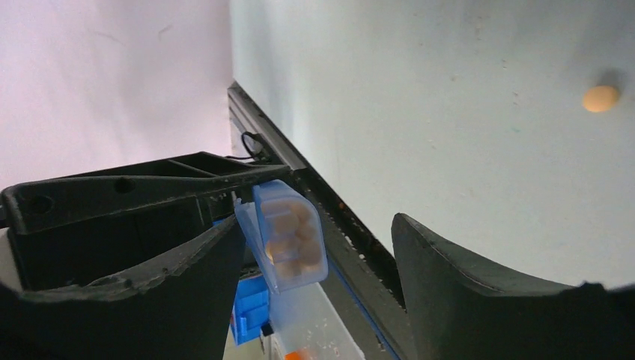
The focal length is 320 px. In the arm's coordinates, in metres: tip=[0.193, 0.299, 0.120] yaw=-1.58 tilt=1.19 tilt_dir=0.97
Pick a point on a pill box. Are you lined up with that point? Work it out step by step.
Pill box: pixel (278, 219)
Where the gripper would land if lowered vertically: (476, 184)
Error right in the image ~ 0.014 m (measured in the arm's xy plane; from this camera angle, the point appears left of the landing spot)
Error up in the image ~ 0.011 m (measured in the arm's xy plane; from this camera angle, the point appears below the landing spot)
Image right, in the arm's axes = (cos(yaw), sin(yaw)) = (cos(-1.58), sin(-1.58)) = (-0.009, -1.000)
Image up, in the arm's axes = (-sin(yaw), cos(yaw)) = (1.000, -0.009)
Move = error right * image right + error up * image up = 0.014 * (-0.009, -1.000) + 0.011 * (1.000, -0.009) = (0.011, -0.014) m
Target = tip + move = (0.193, 0.299) + (0.011, -0.014) = (0.204, 0.285) m
Distance to move = sqrt(0.011**2 + (-0.014)**2) = 0.018 m
Lined up (within 0.02 m)? 0.018 < 0.02, so yes
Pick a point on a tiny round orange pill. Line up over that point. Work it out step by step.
Tiny round orange pill: pixel (600, 97)
Where the gripper would land if lowered vertically: (476, 184)
Error right in the image ~ 0.052 m
Error up in the image ~ 0.055 m
Image right, in the arm's axes = (cos(yaw), sin(yaw)) = (cos(-1.58), sin(-1.58)) = (-0.009, -1.000)
Image up, in the arm's axes = (-sin(yaw), cos(yaw)) = (1.000, -0.009)
Move = error right * image right + error up * image up = 0.052 * (-0.009, -1.000) + 0.055 * (1.000, -0.009) = (0.055, -0.052) m
Target = tip + move = (0.193, 0.299) + (0.055, -0.052) = (0.248, 0.247) m
Distance to move = sqrt(0.055**2 + (-0.052)**2) = 0.076 m
Lined up already (within 0.02 m)? 0.076 >= 0.02, so no
